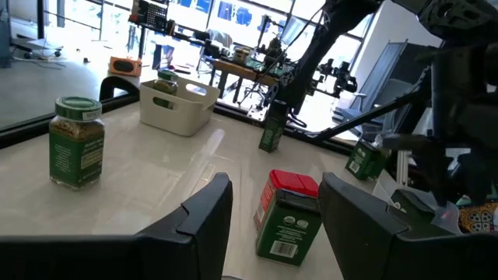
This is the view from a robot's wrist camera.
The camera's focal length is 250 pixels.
1. If a hook dragged the green-lidded jar at (76, 124) horizontally until it lined up with the picture's centre, would it move right or left?
right
2. Which side, left or right, should the arm veer to deliberately nudge the green-lidded jar at (76, 124)?
left
3. Quick one, camera's view: which side of the red lid at (298, 183) is farther from the gripper, left or right?
right
4. To close the horizontal gap between the red lid at (298, 183) and the gripper by moving only the red lid at (298, 183), should it be shifted right or left?
left
